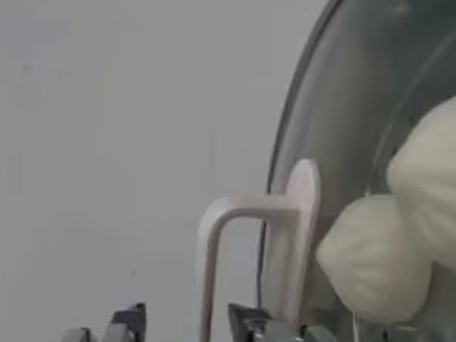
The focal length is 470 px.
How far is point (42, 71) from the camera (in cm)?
52.5
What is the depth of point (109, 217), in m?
0.56
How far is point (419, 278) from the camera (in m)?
0.25
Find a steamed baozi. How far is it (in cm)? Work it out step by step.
Location: (374, 262)
Endpoints: (343, 209), (406, 318)
Span in the image = √((406 - 343)² + (318 - 209)²) = 126 px
True span ≈ 7.1 cm
Depth = focal length · true span / span in the image = 470 · 7.1 / 126 = 26.5 cm
